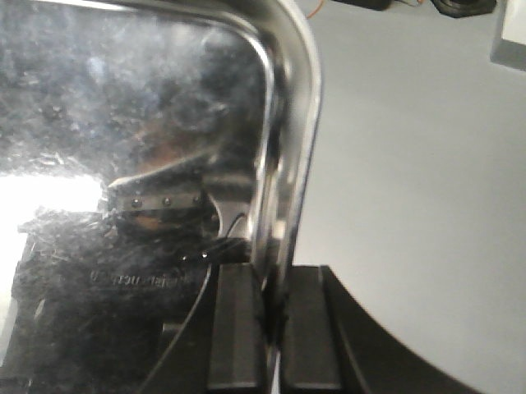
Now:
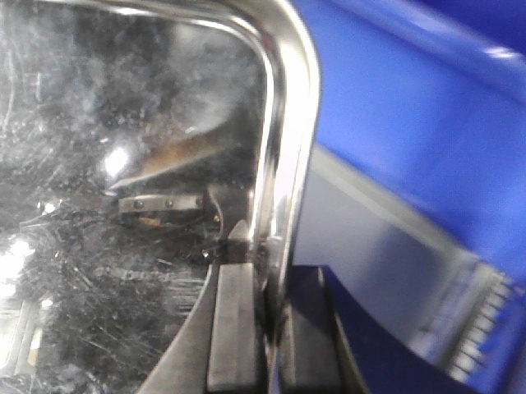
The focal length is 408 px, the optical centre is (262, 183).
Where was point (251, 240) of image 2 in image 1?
[250, 239]
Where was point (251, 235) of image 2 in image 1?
[250, 235]
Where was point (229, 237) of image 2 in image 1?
[228, 236]
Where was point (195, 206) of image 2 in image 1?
[194, 205]
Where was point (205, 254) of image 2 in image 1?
[204, 255]
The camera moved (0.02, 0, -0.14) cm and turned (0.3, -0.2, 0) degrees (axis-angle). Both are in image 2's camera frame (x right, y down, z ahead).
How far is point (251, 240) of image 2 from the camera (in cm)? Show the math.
In image 1: (250, 239)
Lens distortion: small
Without the rotation = (250, 239) rotated by (-0.3, 0.2, 0) degrees = (251, 241)
Disparity in y = 241 − 240 = 1 px, too small to triangulate
Estimated depth ≈ 13.3 cm
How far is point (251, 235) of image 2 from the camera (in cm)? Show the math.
In image 1: (250, 235)
Lens distortion: small
Without the rotation = (250, 235) rotated by (-0.3, 0.2, 0) degrees = (251, 237)
Disparity in y = 237 − 235 = 2 px, too small to triangulate
Estimated depth ≈ 13.3 cm
